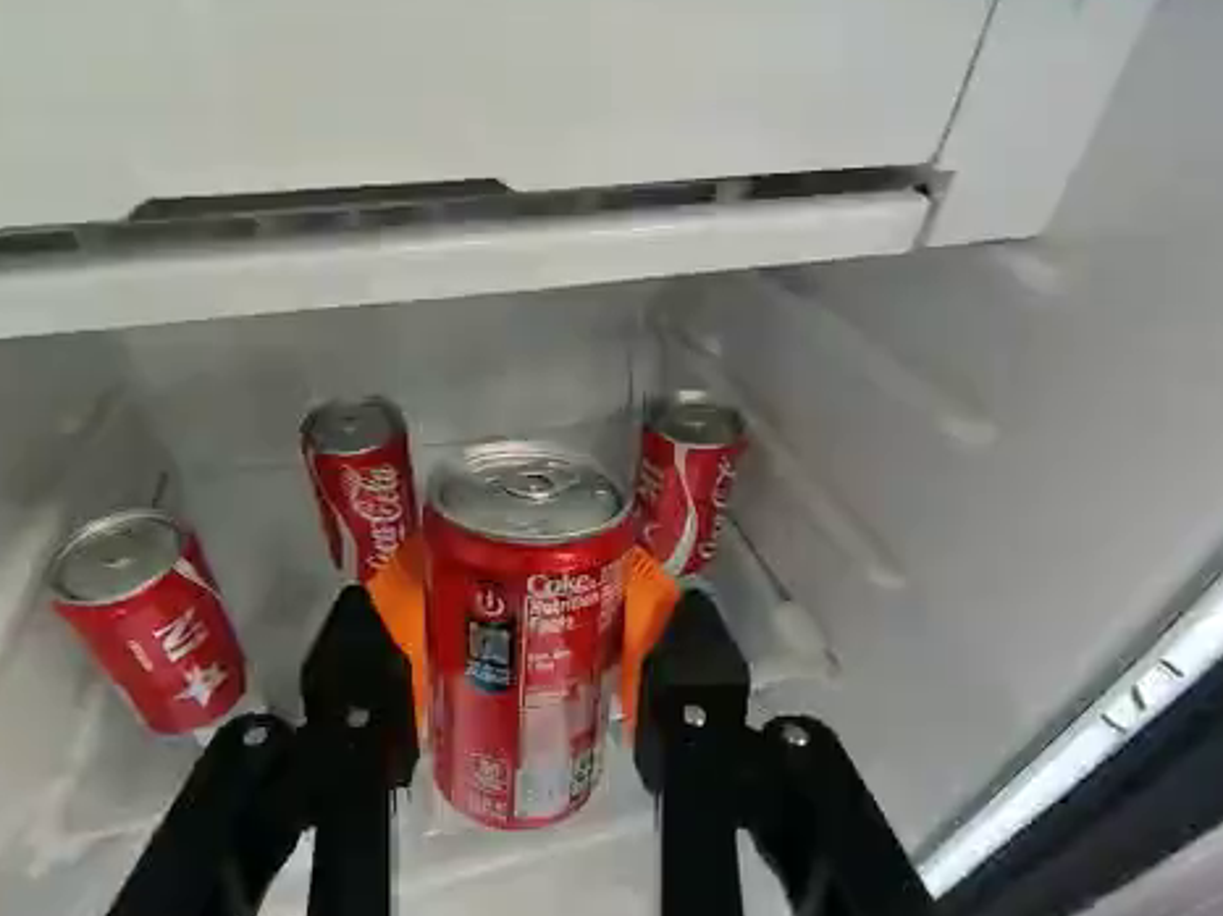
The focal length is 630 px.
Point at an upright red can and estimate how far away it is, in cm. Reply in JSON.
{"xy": [531, 683], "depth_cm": 15.9}
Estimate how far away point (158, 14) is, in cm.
11.2
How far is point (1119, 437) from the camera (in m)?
0.187
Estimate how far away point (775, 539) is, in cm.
37.9
